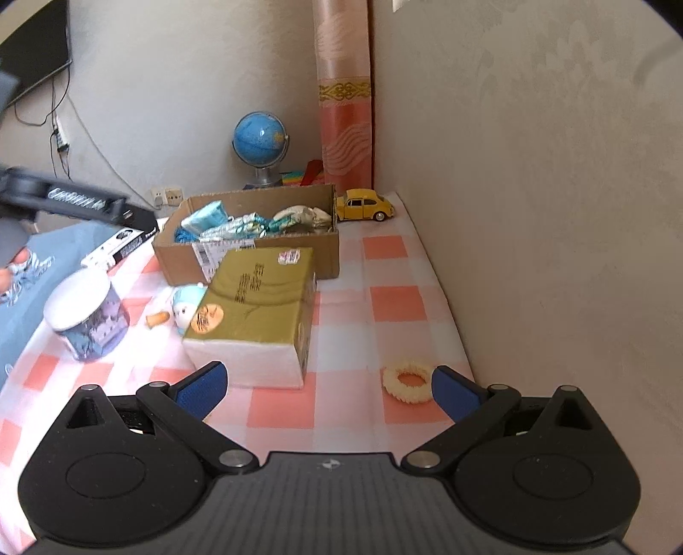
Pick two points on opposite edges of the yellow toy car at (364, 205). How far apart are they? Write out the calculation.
True span ≈ 4.9 cm
Edges: (364, 219), (365, 188)
Span in the image = √((365 - 364)² + (219 - 188)²) = 31 px
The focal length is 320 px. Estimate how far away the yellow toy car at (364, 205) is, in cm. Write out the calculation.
Depth = focal length · true span / span in the image = 320 · 4.9 / 31 = 50.6 cm
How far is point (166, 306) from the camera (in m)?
0.356
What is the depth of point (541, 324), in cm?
16.7
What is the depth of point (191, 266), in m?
0.359
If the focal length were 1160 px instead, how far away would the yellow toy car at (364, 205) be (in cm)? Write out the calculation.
Depth = focal length · true span / span in the image = 1160 · 4.9 / 31 = 183.4 cm
